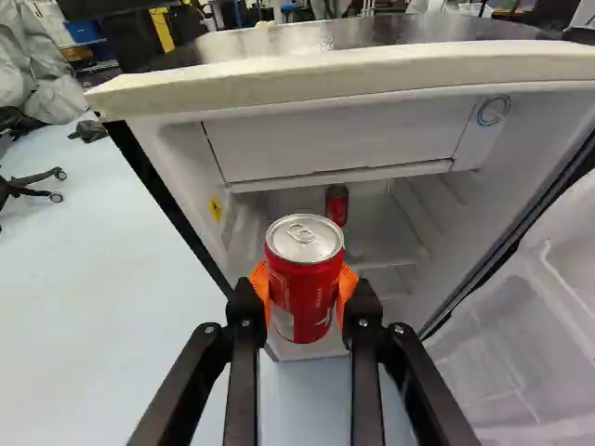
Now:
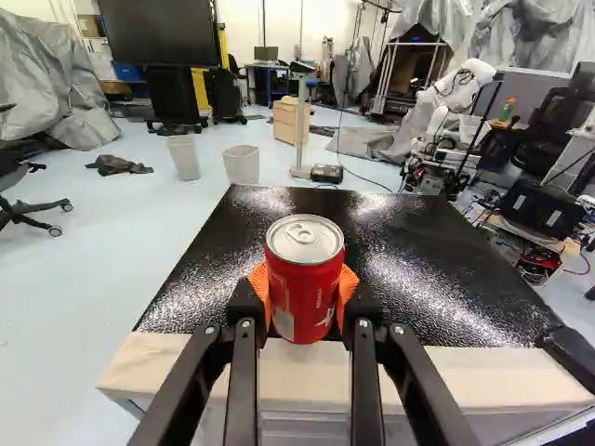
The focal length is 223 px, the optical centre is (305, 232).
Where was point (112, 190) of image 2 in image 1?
[100, 154]
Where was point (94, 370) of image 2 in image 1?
[126, 300]
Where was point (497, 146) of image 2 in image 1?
hidden
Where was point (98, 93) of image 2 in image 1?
[59, 59]
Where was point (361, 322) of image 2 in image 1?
on the gripper
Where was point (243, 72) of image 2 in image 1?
[207, 10]
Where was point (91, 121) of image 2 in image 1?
[61, 91]
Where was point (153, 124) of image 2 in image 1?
hidden
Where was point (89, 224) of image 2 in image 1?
[87, 186]
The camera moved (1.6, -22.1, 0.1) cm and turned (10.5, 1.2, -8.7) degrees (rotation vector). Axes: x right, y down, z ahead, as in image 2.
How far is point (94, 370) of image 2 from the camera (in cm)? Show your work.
Match in image 1: (126, 300)
Lens distortion: too large to triangulate
Depth: about 86.8 cm
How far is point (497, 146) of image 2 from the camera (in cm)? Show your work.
Match in image 1: hidden, so can't triangulate
Depth: about 208.7 cm
